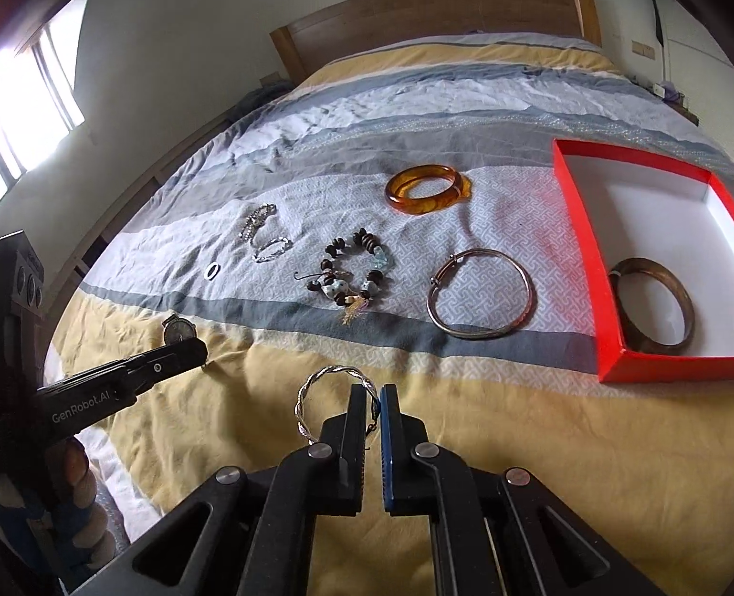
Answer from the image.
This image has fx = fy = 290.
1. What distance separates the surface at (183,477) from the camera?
About 14.6 cm.
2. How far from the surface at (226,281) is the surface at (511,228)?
Estimated: 26.2 cm.
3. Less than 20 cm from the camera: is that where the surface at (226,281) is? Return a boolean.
false
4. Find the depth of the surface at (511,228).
Roughly 20.1 cm.
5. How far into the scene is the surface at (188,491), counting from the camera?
Depth: 13.8 cm.
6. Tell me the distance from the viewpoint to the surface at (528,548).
Maybe 3.7 cm.
